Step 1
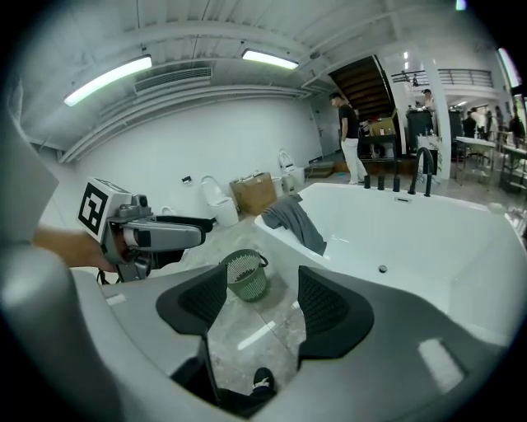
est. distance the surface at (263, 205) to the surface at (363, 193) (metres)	1.67
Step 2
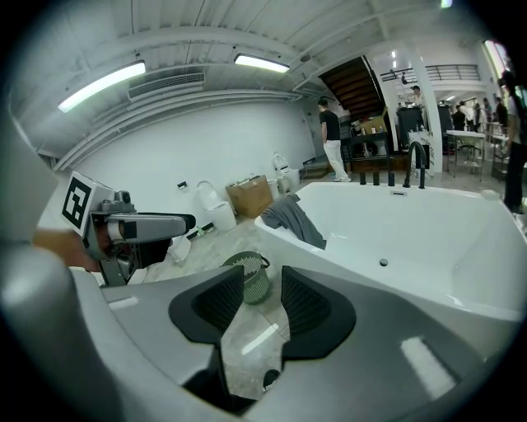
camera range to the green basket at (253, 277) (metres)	0.73
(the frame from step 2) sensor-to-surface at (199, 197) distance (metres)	2.22
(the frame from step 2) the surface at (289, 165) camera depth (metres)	3.57
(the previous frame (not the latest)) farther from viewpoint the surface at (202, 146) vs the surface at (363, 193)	surface at (202, 146)
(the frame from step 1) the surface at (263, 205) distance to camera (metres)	2.24
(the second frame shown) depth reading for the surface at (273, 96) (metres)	2.65
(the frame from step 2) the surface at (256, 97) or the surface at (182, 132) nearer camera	surface at (182, 132)
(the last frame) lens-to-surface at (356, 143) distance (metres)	2.07
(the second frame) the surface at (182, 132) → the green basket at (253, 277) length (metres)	2.75
